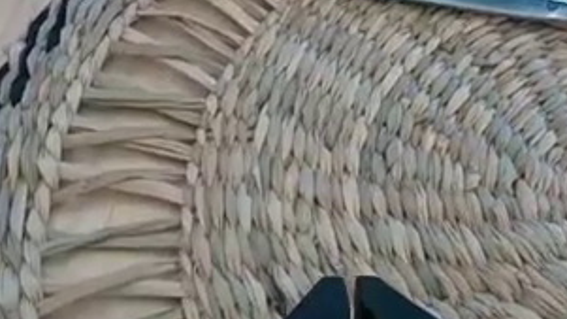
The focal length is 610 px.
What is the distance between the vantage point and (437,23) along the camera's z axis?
0.725 ft

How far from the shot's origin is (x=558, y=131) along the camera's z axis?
200 mm

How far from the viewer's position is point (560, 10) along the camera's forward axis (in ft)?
0.719

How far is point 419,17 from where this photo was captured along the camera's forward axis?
223mm
